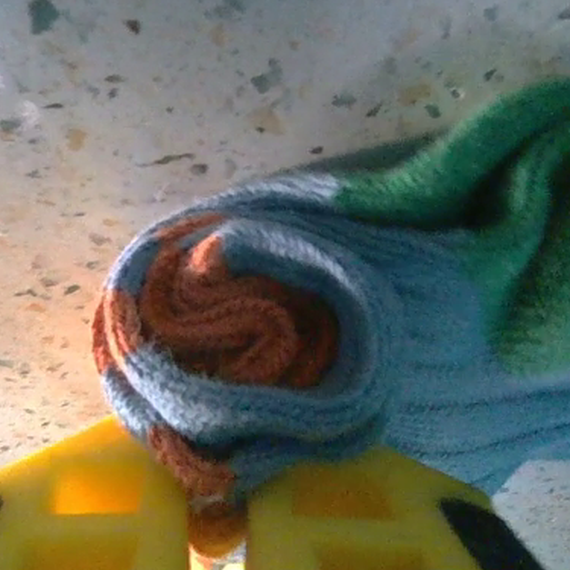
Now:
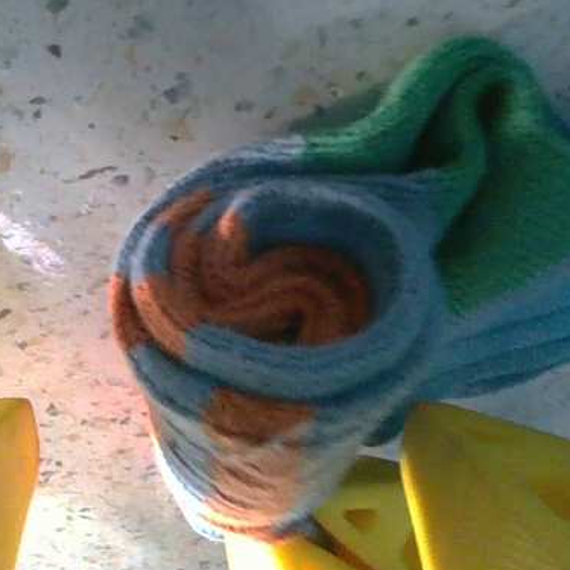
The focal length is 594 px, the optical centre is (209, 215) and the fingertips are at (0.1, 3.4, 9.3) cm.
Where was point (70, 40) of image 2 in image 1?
[151, 16]
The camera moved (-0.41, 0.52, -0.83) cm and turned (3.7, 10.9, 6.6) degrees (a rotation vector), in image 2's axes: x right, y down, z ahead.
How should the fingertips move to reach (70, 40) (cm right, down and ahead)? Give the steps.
In image 1: (151, 16)
Lens distortion: small
Corrected for the turn = (151, 16) rotated by (-3.7, -10.9, -6.6) degrees = (15, 65)
Disparity in x = 15 − 70 = -55 px
Pixels from centre = 15 − 209 = -194 px
Depth = (focal length × move right − pixels from centre × move ahead) ÷ disparity = (594 × (-0.41) − (-194) × (-0.83)) ÷ (-55) = (-243.54 − 161.02) ÷ (-55) = -404.56 ÷ (-55) = 7.4 cm
Right of the camera = (x − centre x) × depth ÷ focal length = (70 − 209) × 7.4 ÷ 594 = -1.7 cm
Down from the camera = (y − centre y) × depth ÷ focal length = (40 − 215) × 7.4 ÷ 594 = -2.2 cm
From the fingertips = (right, down, depth) − fingertips = (-1.7, -2.2, 7.4) − (0.1, 3.4, 9.3) = (-1.8, -5.6, -1.9) cm
Would the fingertips close on that exact spot? no
